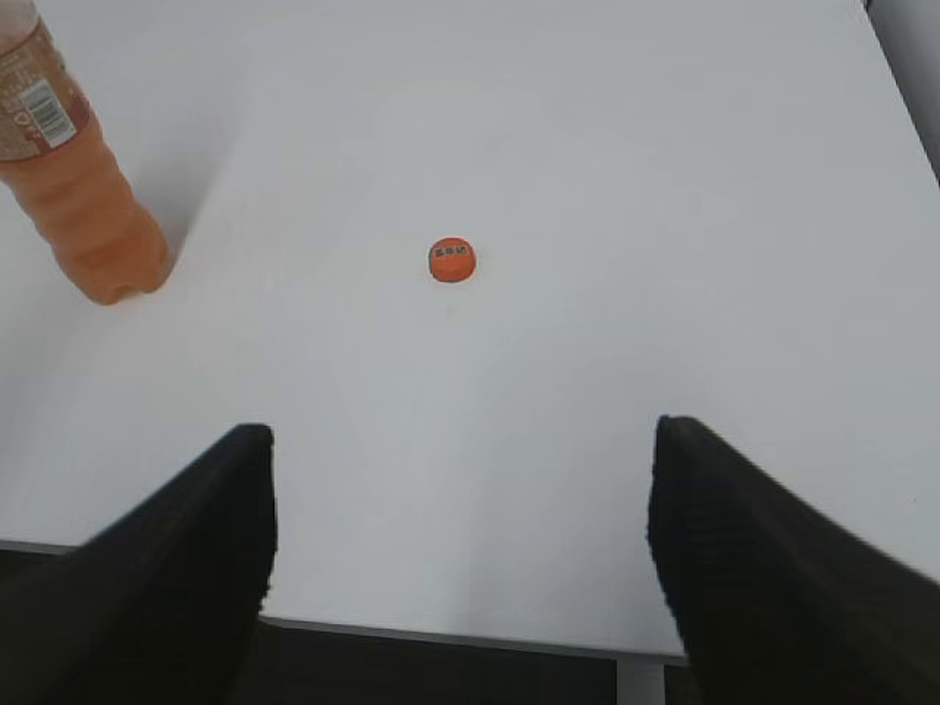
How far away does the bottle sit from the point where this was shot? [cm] 38.5 centimetres, roughly.
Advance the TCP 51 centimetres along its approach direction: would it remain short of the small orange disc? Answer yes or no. no
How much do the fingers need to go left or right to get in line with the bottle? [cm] From here, 20.9 centimetres left.
